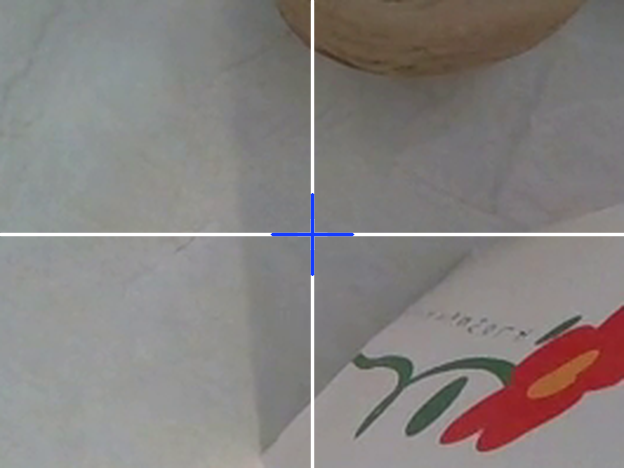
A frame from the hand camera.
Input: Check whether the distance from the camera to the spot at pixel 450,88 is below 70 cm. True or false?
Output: True
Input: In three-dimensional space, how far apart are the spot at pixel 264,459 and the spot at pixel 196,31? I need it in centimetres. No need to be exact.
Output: 15 cm
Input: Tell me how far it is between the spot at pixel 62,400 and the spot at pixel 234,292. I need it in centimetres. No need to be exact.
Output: 7 cm
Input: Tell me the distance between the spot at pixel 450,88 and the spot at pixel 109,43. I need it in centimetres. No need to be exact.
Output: 12 cm
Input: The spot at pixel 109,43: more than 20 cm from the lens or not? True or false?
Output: True
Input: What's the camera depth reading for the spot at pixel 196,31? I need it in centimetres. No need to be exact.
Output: 35 cm
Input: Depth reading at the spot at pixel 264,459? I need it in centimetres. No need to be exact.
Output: 32 cm
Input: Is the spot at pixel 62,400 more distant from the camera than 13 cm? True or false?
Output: True
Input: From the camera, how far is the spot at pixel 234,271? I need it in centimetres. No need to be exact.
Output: 33 cm
